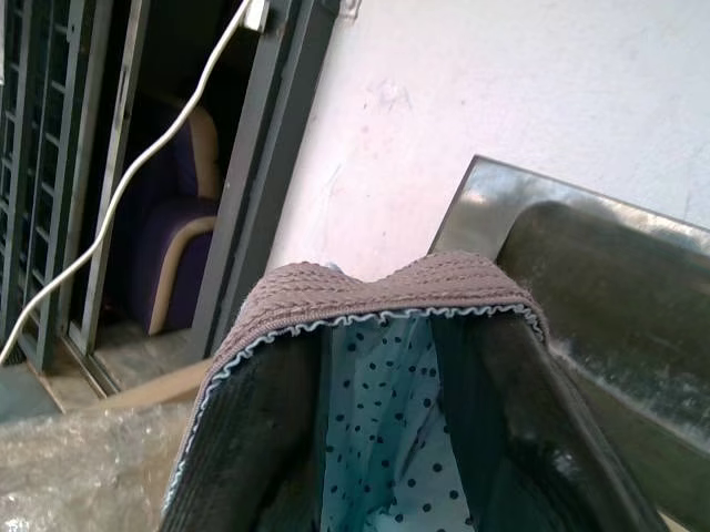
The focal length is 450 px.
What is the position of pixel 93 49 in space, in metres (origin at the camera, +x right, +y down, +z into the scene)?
(-0.611, -0.492, 1.044)

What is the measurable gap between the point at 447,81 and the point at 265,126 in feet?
0.928

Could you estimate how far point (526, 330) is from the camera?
2.53 inches

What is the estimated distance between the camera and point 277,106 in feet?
2.229

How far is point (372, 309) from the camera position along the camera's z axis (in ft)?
0.210

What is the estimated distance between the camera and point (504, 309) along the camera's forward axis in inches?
2.59

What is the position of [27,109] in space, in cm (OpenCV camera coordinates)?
(-82.0, -37.8, 112.0)

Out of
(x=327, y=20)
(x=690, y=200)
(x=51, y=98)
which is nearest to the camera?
(x=690, y=200)

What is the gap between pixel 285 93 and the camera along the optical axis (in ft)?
2.199

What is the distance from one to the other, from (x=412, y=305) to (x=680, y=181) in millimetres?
462

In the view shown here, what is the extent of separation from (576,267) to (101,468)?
0.313 m

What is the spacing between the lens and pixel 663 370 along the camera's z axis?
30.0cm

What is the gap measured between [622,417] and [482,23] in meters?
0.449

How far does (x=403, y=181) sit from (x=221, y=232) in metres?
0.335

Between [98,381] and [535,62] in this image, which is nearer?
[535,62]

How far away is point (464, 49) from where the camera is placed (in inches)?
21.51

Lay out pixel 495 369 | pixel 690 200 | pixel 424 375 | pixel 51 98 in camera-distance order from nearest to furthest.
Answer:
pixel 495 369
pixel 424 375
pixel 690 200
pixel 51 98

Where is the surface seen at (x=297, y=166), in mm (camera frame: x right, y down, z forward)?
(-95, -152, 726)

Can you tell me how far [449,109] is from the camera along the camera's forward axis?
1.842 feet

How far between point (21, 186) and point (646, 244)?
143.8 cm

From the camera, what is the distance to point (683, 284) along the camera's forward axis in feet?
0.965

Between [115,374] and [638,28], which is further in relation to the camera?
[115,374]

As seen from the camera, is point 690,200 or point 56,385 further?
point 56,385
